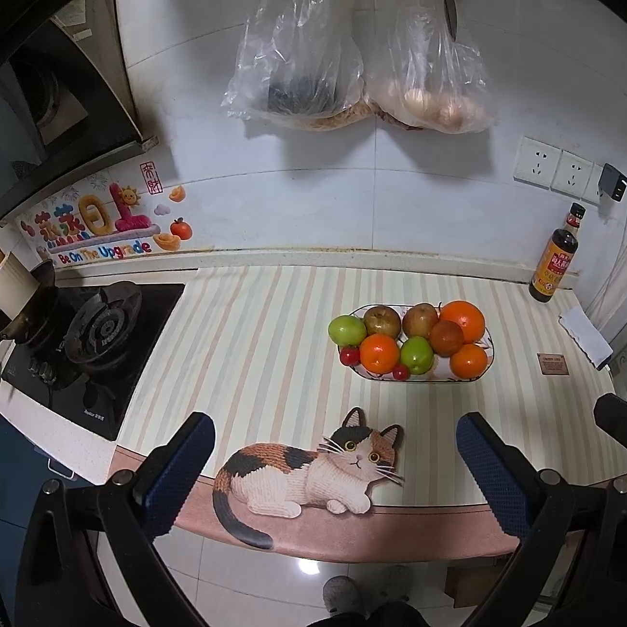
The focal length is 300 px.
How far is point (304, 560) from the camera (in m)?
0.859
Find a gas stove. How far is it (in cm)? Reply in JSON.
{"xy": [84, 362], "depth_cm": 46.7}
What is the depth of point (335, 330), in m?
0.459
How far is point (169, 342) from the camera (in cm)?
54.5
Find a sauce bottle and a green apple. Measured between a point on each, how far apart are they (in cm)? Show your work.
Sauce bottle: pixel (563, 244), depth ~ 45.2 cm
Green apple: pixel (346, 329), depth ~ 45.6 cm
Difference across the image ~ 47.9 cm
Depth difference = 45.6 - 45.2 = 0.4 cm
Distance = sqrt(difference across the image**2 + depth difference**2) = sqrt(47.9**2 + 0.4**2) = 47.9 cm
